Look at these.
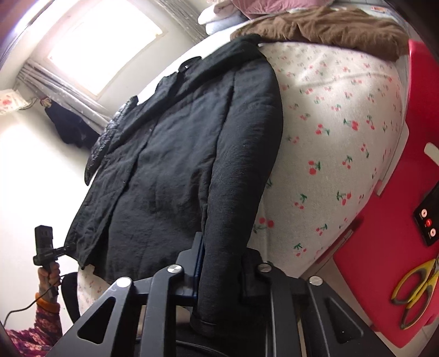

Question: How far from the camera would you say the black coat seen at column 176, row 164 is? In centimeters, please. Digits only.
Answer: 20.1

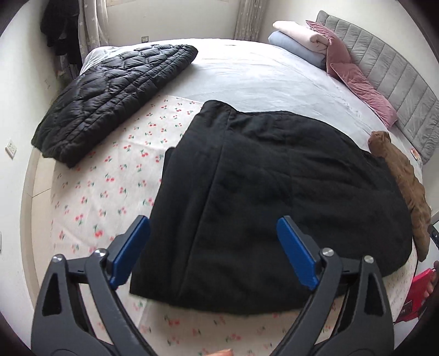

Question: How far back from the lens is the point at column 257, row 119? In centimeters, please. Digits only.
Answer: 30.3

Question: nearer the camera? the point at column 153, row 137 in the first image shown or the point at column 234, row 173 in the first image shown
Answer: point at column 234, row 173 in the first image shown

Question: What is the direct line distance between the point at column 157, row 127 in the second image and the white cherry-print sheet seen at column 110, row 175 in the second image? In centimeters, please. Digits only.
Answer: 13.0

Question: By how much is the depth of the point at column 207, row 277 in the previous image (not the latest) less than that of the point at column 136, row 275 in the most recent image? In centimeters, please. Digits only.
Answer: 5.2

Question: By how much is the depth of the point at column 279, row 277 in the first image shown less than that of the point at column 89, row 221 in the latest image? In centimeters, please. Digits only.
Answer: 11.1

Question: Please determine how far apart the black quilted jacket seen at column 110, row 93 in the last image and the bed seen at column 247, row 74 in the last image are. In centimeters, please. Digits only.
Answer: 47.3

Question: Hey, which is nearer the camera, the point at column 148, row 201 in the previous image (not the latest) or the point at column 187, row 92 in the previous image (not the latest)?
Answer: point at column 148, row 201 in the previous image (not the latest)

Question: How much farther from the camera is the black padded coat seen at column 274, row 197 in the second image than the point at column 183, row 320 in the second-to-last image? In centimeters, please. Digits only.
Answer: 7.7

